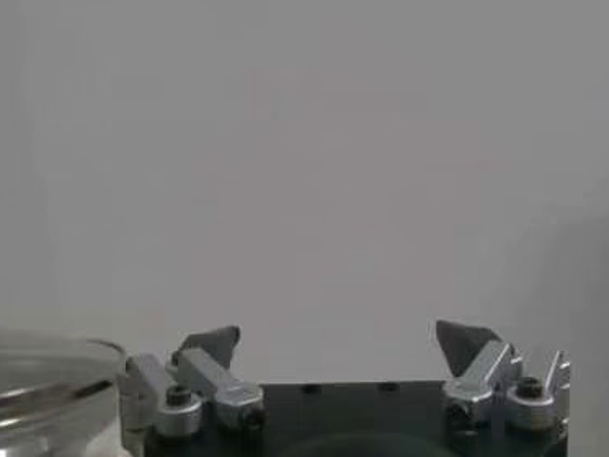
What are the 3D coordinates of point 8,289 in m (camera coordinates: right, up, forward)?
(-0.332, -0.069, 0.615)

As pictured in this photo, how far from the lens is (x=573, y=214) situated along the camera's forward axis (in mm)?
634

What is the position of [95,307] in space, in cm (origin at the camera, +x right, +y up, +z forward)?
(-23.7, -9.0, 62.2)

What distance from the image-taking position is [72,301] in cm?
62.1

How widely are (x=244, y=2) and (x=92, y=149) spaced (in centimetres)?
24.7

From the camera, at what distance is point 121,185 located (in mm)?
630

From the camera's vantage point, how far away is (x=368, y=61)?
2.085ft

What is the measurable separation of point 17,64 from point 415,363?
1.884ft

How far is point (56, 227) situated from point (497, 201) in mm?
513

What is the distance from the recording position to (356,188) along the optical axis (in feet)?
2.058

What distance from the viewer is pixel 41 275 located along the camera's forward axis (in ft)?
2.032

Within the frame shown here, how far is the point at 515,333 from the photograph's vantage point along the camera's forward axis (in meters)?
0.619

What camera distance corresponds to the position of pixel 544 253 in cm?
62.8

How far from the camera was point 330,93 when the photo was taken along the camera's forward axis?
637 millimetres

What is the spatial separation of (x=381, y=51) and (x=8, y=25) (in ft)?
1.430

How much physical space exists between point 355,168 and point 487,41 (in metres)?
0.227

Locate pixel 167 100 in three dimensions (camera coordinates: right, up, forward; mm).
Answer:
(-161, 151, 636)

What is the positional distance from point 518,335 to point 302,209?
291 mm
